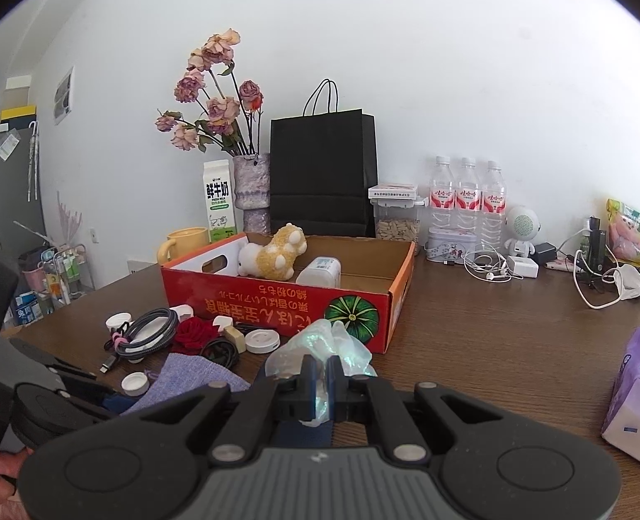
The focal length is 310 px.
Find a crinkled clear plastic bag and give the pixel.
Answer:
[320,343]

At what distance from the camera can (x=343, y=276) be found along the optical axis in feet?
1.766

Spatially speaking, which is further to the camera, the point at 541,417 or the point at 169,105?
the point at 169,105

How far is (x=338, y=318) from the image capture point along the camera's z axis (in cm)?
31.8

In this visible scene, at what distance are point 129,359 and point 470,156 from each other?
769mm

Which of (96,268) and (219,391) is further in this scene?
(96,268)

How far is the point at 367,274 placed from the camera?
20.98 inches

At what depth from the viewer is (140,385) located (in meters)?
0.249

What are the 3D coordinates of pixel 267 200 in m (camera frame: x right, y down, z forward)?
(-0.137, -0.157, 0.795)

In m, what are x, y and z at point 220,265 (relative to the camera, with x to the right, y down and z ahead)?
(-0.177, 0.008, 0.531)

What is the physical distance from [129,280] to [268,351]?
1.487ft

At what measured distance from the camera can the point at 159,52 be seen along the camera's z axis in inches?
37.48

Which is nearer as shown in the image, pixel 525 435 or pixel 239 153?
pixel 525 435

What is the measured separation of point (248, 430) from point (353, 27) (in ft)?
2.996

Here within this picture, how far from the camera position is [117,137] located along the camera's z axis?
1170 mm

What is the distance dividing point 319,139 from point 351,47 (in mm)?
305

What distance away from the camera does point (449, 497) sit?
0.037 meters

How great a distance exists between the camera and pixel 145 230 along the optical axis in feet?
4.000
